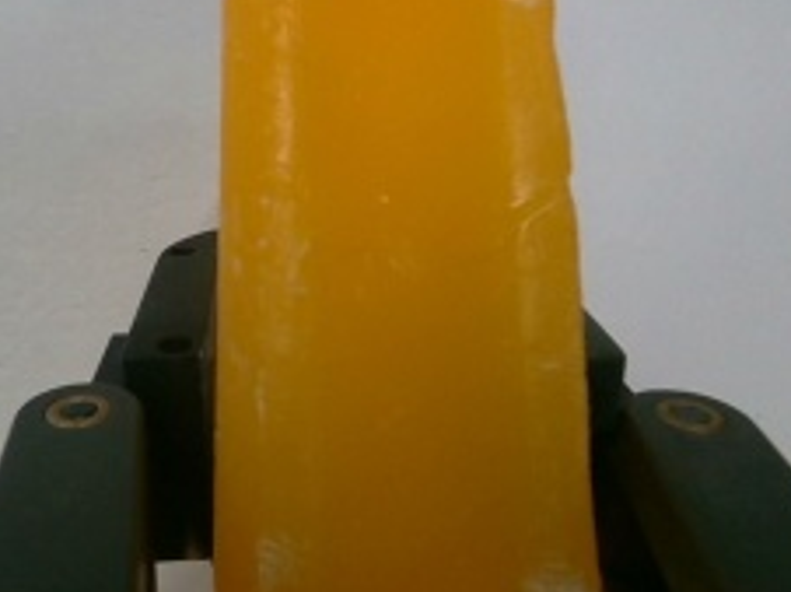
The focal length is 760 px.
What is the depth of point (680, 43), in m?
0.17
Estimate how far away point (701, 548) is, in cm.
6.0
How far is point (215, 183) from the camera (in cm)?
15.3
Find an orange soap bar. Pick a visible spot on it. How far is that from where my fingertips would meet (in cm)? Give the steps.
Where the fingertips would meet: at (358, 329), depth ≈ 11.2 cm
Orange soap bar: at (407, 579), depth ≈ 6.8 cm
Forward = object depth - fingertip depth = 6.8 - 11.2 = -4.4 cm
Right of the fingertips ≈ 0.1 cm
Down from the fingertips ≈ 2.2 cm
Distance = sqrt(forward^2 + right^2 + down^2) = sqrt((-4.4)^2 + 0.1^2 + 2.2^2) = 4.9 cm
